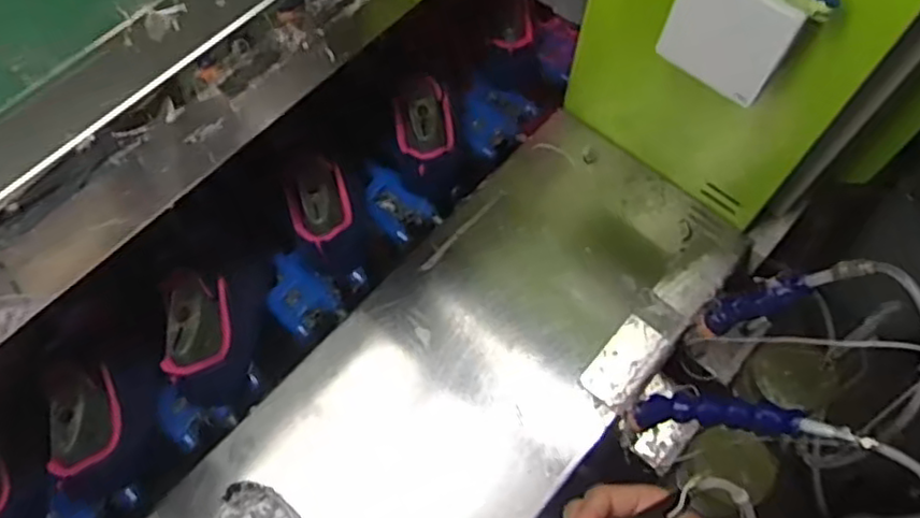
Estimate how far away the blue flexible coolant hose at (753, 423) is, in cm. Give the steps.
Edge pixels: (633, 421), (875, 440)
Physical size ≈ 18.3 cm
Size in pixels = √((875 − 633)² + (440 − 421)²) = 243 px
Focal length ≈ 710 px
Depth = focal length × physical size / size in pixels = 710 × 18.3 / 243 = 53.5 cm
